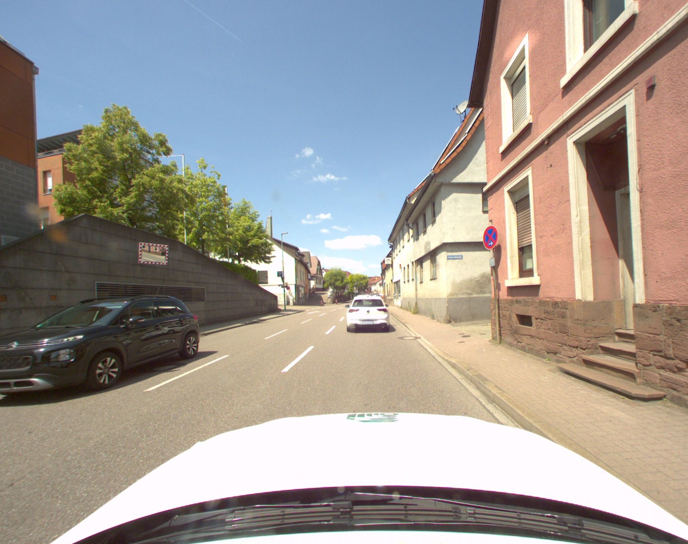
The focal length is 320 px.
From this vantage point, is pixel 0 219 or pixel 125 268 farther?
pixel 125 268

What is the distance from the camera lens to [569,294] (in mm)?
4992

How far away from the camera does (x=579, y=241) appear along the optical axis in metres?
4.79

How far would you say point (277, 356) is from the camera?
314 inches

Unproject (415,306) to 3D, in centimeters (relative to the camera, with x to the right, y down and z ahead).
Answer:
(462, 216, 1970)

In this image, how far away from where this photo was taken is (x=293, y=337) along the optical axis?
446 inches

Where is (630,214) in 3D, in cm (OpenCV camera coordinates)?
(360, -72, 377)

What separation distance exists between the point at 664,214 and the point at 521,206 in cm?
370

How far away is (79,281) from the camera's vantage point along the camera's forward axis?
10683mm

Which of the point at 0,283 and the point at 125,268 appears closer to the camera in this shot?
the point at 0,283

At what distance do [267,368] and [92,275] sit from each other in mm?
8186

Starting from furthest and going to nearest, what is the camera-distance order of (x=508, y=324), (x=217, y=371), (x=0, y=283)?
(x=0, y=283)
(x=508, y=324)
(x=217, y=371)

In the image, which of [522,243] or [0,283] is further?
[0,283]

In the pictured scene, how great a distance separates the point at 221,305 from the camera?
2014 cm

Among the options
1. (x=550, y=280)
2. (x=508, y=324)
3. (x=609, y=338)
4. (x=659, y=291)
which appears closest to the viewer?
(x=659, y=291)

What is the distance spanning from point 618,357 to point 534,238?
8.58ft

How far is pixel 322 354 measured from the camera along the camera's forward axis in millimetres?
8103

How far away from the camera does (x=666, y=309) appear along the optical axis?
10.6ft

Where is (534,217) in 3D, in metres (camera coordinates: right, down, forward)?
(3.75, -1.05, 6.03)

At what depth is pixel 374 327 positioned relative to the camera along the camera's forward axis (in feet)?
39.5

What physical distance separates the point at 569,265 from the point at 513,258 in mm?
2184

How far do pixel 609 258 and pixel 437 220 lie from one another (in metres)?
9.31

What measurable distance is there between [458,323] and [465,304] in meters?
0.87
